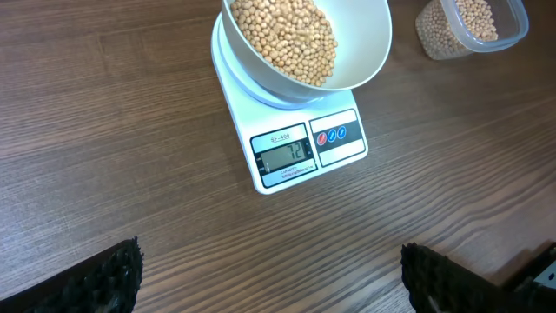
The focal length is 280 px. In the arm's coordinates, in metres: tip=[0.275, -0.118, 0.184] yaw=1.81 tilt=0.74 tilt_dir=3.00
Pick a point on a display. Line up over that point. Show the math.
Display: pixel (284, 156)
Spot straight below the gripper: (212, 231)
Error right in the image: about 0.067 m
Error up in the image: about 0.078 m
Image right, in the arm's axes = (cos(yaw), sin(yaw)) = (cos(1.81), sin(1.81)) = (-0.237, 0.972)
Image up, in the arm's axes = (-sin(yaw), cos(yaw)) = (-0.972, -0.237)
Move = error right * image right + error up * image up = 0.067 * (-0.237, 0.972) + 0.078 * (-0.972, -0.237) = (-0.092, 0.047) m
Goal = tip + move = (0.275, -0.118) + (-0.092, 0.047) = (0.183, -0.071) m
Length of the move = sqrt((-0.092)^2 + 0.047^2) = 0.103 m
Lined up before moving (within 0.02 m)? 0.103 >= 0.02, so no
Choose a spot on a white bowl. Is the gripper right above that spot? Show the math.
White bowl: pixel (360, 18)
Spot straight below the gripper: (212, 231)
Error right in the image: about 0.133 m
Error up in the image: about 0.223 m
Image right, in the arm's axes = (cos(yaw), sin(yaw)) = (cos(1.81), sin(1.81)) = (-0.237, 0.972)
Image up, in the arm's axes = (-sin(yaw), cos(yaw)) = (-0.972, -0.237)
Move = error right * image right + error up * image up = 0.133 * (-0.237, 0.972) + 0.223 * (-0.972, -0.237) = (-0.248, 0.076) m
Goal = tip + move = (0.275, -0.118) + (-0.248, 0.076) = (0.027, -0.042) m
Length of the move = sqrt((-0.248)^2 + 0.076^2) = 0.259 m
Lined up (within 0.02 m)? 0.259 >= 0.02, so no
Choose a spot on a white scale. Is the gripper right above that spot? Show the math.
White scale: pixel (301, 142)
Spot straight below the gripper: (212, 231)
Error right in the image: about 0.087 m
Error up in the image: about 0.095 m
Image right, in the arm's axes = (cos(yaw), sin(yaw)) = (cos(1.81), sin(1.81)) = (-0.237, 0.972)
Image up, in the arm's axes = (-sin(yaw), cos(yaw)) = (-0.972, -0.237)
Move = error right * image right + error up * image up = 0.087 * (-0.237, 0.972) + 0.095 * (-0.972, -0.237) = (-0.113, 0.062) m
Goal = tip + move = (0.275, -0.118) + (-0.113, 0.062) = (0.162, -0.056) m
Length of the move = sqrt((-0.113)^2 + 0.062^2) = 0.129 m
Lined up (within 0.02 m)? 0.129 >= 0.02, so no
